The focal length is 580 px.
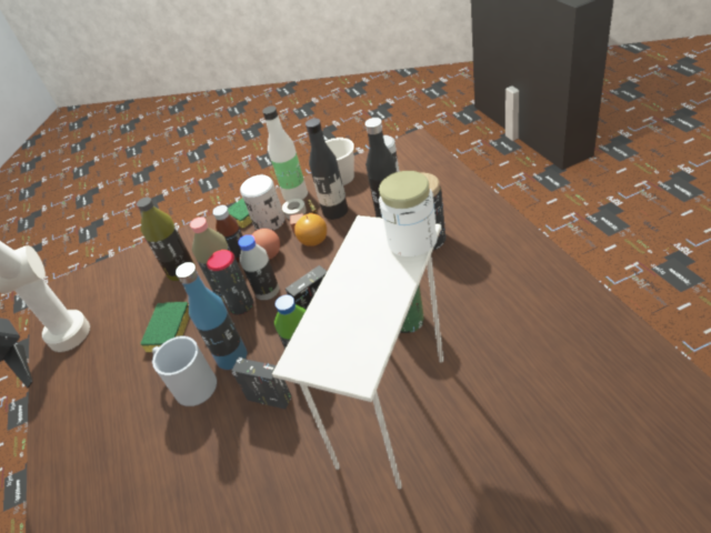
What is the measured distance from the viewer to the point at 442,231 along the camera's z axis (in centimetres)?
114.6

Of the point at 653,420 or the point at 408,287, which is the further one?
the point at 653,420

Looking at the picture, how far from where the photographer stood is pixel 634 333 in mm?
955

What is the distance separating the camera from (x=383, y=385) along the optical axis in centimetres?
96.2

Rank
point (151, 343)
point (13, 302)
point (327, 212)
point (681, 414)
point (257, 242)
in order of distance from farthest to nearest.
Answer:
point (13, 302), point (327, 212), point (257, 242), point (151, 343), point (681, 414)

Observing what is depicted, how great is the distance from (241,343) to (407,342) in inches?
11.67

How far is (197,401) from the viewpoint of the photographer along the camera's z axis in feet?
3.252

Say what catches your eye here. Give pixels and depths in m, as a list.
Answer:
- bottle (228, 230): 1.183 m
- box (261, 383): 0.921 m

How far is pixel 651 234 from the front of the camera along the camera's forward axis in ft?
7.025

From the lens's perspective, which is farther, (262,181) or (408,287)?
(262,181)

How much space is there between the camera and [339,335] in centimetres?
69.0

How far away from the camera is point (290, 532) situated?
2.673 ft

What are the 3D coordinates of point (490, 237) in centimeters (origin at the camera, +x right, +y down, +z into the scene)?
(26.6, -5.8, 116.7)

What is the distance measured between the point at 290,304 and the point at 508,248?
46.0cm

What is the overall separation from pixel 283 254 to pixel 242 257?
164 millimetres

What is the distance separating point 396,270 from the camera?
751 mm

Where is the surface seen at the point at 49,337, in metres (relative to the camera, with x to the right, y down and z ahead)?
(-0.621, 0.144, 1.132)

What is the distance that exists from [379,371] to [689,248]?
5.957ft
